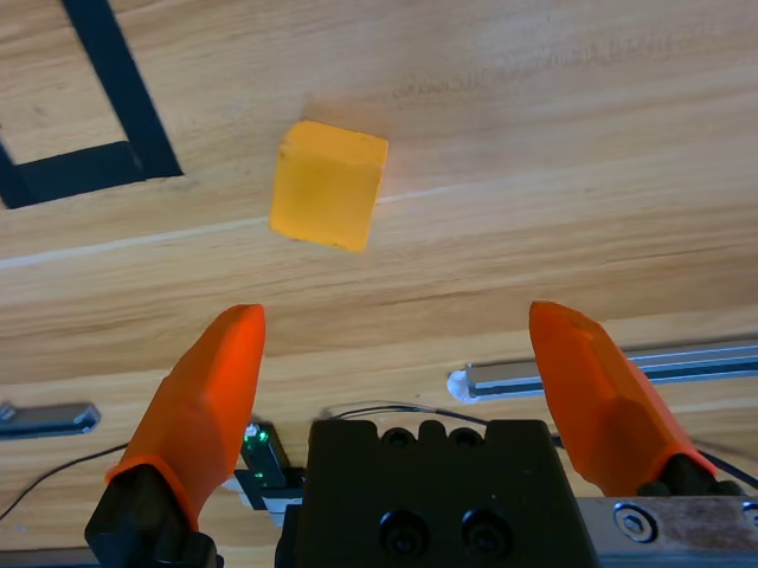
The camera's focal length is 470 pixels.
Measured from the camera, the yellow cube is 17.7 centimeters away.
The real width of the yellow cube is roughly 4.0 centimeters.
